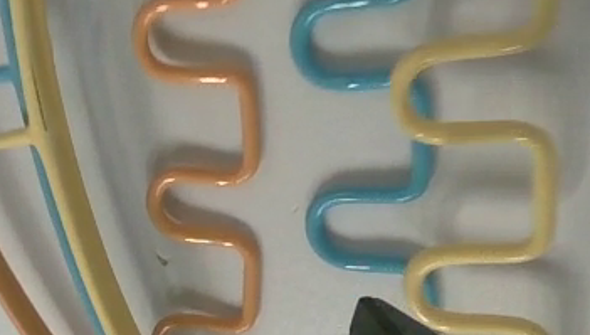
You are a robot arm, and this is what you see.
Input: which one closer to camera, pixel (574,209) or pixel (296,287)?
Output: Pixel (574,209).
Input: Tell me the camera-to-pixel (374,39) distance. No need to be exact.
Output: 18 centimeters.
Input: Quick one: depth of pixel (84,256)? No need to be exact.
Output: 19 centimeters.
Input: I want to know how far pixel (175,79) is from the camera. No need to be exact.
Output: 20 centimeters.
